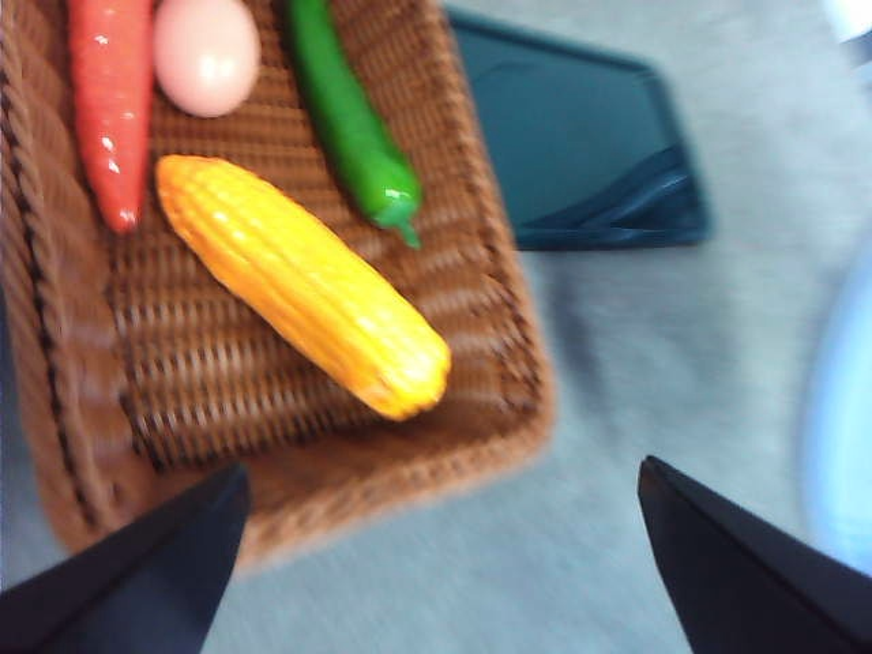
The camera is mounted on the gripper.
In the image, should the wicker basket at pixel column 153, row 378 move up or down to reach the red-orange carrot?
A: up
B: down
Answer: A
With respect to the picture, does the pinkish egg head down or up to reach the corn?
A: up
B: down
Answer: B
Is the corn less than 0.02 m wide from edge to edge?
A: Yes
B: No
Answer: B
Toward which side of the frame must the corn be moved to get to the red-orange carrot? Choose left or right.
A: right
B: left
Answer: B
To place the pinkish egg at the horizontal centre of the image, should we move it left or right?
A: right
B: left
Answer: A
